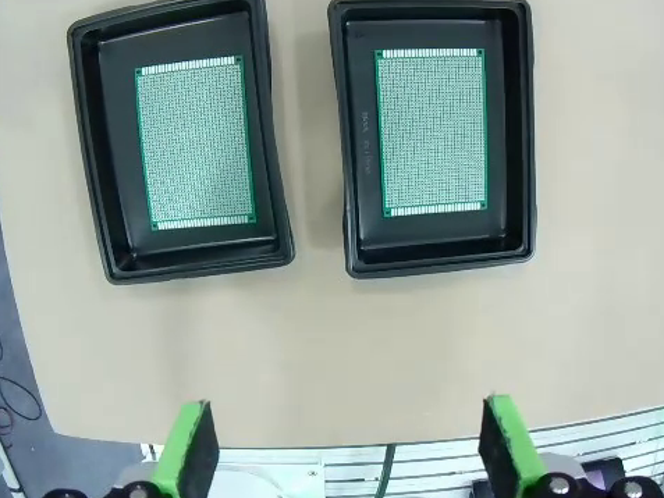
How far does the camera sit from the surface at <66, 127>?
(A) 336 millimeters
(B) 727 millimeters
(A) 336 millimeters
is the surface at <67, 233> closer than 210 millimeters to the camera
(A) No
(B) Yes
(A) No
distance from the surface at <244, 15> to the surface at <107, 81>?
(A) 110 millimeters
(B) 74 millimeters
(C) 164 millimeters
(A) 110 millimeters
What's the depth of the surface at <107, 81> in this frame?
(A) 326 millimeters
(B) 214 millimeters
(A) 326 millimeters
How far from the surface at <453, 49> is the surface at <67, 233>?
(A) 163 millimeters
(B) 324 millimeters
(B) 324 millimeters
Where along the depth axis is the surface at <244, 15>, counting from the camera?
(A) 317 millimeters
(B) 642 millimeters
(A) 317 millimeters
